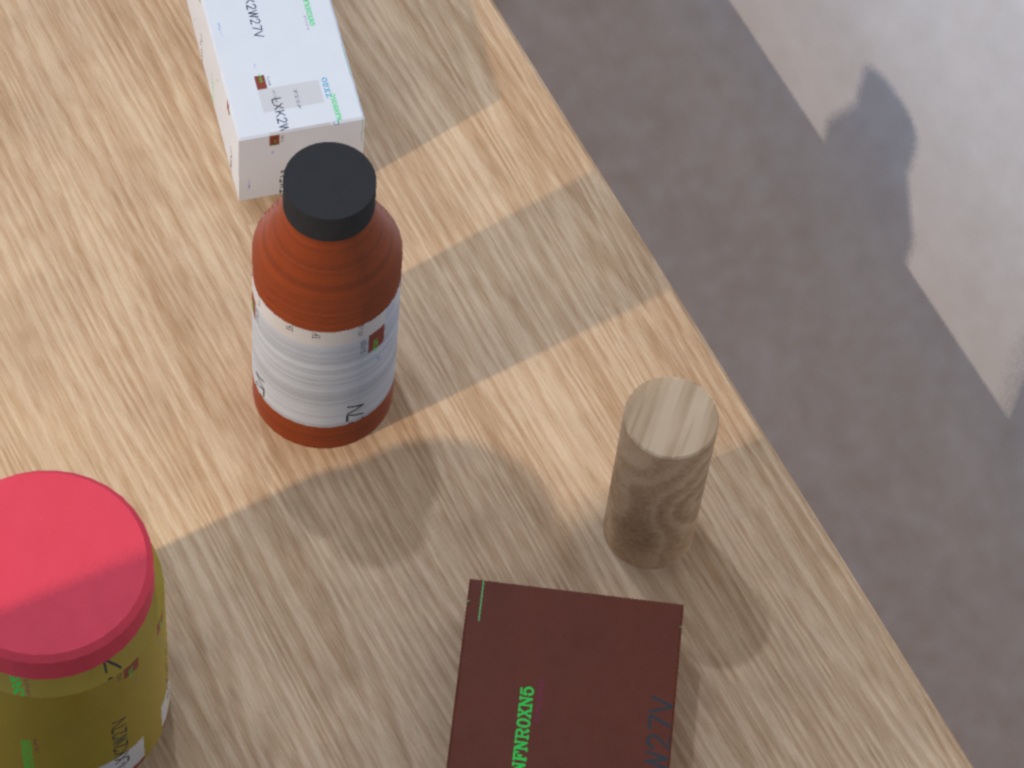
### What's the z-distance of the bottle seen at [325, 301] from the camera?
The depth is 44.5 inches.

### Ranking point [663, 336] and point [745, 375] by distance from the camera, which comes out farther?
Point [745, 375], it's more distant.

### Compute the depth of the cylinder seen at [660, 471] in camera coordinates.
It's 44.7 inches away.

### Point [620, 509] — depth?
About 46.1 inches.

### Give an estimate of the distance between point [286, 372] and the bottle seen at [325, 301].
The distance is about 2.0 inches.

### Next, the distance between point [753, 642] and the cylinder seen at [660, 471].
Best guess: 3.3 inches.

